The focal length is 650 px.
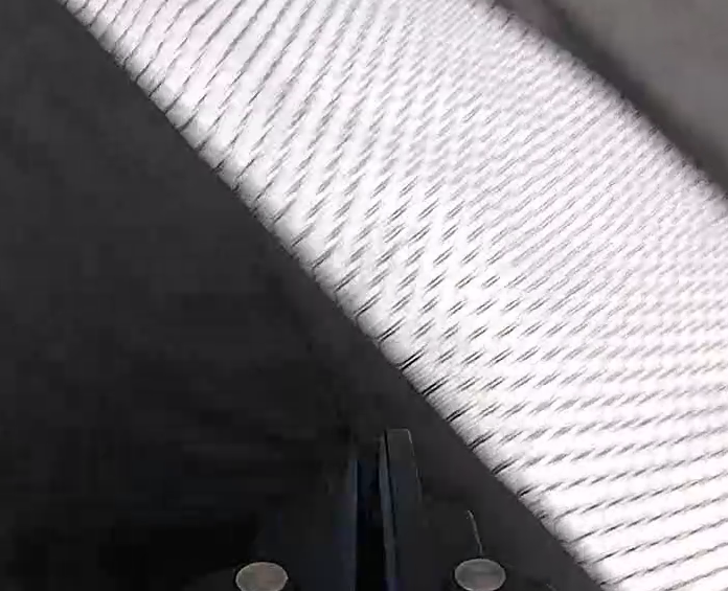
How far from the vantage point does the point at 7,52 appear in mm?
200

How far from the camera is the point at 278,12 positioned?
255mm

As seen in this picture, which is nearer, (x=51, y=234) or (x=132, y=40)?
(x=51, y=234)

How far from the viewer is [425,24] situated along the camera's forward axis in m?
0.28

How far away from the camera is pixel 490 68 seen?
276 mm

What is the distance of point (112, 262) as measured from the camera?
179mm

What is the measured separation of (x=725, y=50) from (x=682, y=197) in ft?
0.27

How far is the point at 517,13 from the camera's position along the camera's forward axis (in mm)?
295

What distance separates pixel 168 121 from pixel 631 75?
213mm

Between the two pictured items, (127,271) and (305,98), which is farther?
(305,98)

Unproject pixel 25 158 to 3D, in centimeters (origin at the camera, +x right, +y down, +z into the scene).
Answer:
(-10.8, -4.4, 18.4)

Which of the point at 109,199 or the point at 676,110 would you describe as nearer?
the point at 109,199

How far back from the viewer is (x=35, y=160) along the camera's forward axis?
0.607 feet

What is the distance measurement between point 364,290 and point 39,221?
0.340 ft

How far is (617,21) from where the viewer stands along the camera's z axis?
28.0cm

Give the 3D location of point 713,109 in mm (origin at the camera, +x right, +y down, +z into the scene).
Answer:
(170, -90, 271)

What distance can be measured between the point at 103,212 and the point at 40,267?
27mm
